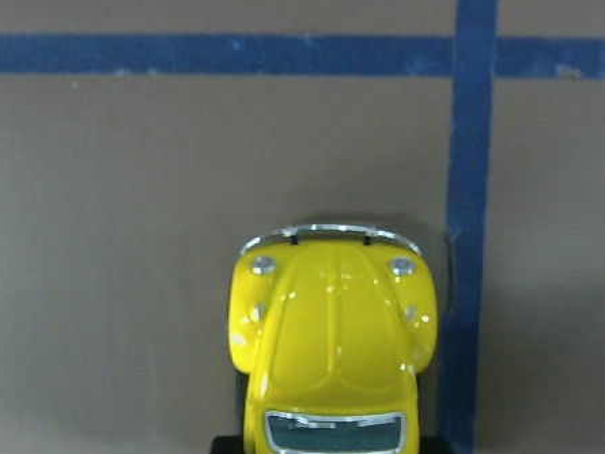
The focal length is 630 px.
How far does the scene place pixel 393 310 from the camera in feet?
0.444

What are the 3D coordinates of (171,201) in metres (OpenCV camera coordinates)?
(-0.033, -0.006, 0.158)

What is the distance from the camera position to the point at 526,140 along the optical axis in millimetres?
158

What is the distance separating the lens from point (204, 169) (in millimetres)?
157

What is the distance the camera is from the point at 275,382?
0.430 feet

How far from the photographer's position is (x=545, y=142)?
0.158 m

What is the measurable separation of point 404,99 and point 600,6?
51 mm

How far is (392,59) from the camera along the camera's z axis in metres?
0.156

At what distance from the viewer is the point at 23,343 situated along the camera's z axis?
0.527ft

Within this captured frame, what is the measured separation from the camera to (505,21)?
155 mm

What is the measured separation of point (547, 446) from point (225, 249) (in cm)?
9.9

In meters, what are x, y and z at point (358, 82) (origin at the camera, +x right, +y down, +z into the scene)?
(0.014, -0.035, 0.156)

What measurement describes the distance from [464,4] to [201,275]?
0.092m

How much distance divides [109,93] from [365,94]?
0.206 feet

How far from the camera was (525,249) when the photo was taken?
0.527ft

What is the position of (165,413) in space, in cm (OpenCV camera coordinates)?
(-3.6, 4.9, 16.3)

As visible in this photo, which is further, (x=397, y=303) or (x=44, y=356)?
(x=44, y=356)

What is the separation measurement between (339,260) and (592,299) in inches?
2.77

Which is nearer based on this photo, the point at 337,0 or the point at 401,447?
the point at 401,447

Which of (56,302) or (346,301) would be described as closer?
(346,301)
